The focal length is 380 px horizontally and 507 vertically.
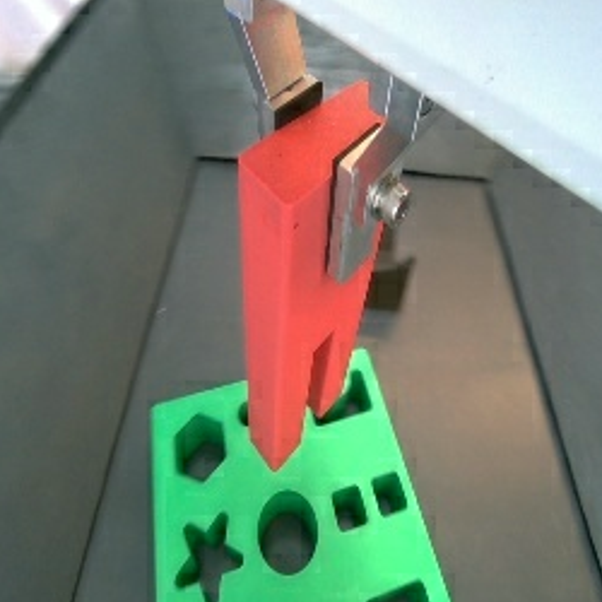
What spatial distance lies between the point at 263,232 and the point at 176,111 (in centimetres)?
59.5

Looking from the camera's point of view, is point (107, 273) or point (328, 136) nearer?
point (328, 136)

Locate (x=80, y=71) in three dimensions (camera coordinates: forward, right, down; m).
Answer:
(0.497, -0.295, -0.231)

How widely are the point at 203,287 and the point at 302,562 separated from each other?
0.291 m

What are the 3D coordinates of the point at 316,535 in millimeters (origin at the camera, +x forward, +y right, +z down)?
(332, 14, 156)

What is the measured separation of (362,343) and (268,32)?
392 mm

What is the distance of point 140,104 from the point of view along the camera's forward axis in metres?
0.571

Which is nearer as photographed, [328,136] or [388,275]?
[328,136]

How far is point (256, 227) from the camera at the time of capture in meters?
0.125

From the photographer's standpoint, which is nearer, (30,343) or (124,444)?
(30,343)

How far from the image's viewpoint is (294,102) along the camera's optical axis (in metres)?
0.133

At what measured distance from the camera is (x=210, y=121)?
638 millimetres

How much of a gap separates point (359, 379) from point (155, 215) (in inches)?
13.24

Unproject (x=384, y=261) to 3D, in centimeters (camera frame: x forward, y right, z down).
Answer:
(54.2, 11.8, -4.2)

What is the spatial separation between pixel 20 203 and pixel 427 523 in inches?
19.25

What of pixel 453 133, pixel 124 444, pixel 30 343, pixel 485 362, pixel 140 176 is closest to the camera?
pixel 30 343

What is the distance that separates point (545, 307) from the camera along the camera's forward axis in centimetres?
49.4

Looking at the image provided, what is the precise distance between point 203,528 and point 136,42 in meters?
0.566

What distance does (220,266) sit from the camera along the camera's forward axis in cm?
53.7

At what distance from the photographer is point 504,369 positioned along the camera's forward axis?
0.472m

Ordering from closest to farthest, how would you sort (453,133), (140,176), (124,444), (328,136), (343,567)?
(328,136) < (343,567) < (124,444) < (140,176) < (453,133)

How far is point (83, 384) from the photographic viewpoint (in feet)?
1.279

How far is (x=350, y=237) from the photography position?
127 mm
